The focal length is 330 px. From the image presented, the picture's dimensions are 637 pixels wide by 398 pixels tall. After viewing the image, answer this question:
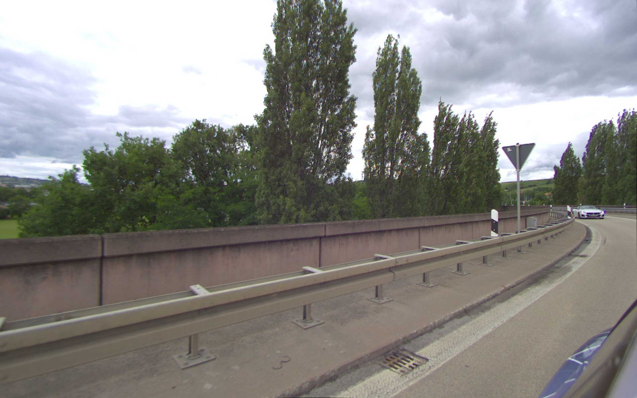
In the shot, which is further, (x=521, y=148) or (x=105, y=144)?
(x=105, y=144)

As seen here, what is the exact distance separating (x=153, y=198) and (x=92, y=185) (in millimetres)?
3440

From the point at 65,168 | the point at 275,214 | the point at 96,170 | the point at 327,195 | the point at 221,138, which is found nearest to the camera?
the point at 275,214

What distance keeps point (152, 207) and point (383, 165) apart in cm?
1794

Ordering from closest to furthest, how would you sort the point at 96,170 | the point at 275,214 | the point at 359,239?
the point at 359,239
the point at 275,214
the point at 96,170

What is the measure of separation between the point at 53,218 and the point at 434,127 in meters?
34.5

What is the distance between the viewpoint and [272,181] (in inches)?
704

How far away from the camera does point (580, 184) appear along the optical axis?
238ft

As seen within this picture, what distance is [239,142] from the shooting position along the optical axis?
30925 millimetres

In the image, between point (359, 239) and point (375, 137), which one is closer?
point (359, 239)

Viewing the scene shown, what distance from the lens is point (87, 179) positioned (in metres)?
21.3

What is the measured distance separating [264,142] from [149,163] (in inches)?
420

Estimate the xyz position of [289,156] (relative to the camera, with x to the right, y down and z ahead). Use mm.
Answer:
(-1574, -2432, 21224)

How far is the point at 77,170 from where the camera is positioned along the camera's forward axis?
2175 cm

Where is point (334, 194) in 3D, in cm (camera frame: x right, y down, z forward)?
(116, -2, 1858)

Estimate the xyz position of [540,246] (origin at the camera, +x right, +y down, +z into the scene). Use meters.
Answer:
(6.88, 1.51, 10.02)

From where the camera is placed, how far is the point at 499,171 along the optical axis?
170 ft

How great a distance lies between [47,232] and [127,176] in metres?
5.24

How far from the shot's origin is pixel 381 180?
87.8 ft

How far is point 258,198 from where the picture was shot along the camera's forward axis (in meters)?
19.6

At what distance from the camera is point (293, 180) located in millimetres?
17478

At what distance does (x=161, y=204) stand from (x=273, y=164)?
6.75m

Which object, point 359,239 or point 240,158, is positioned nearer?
point 359,239
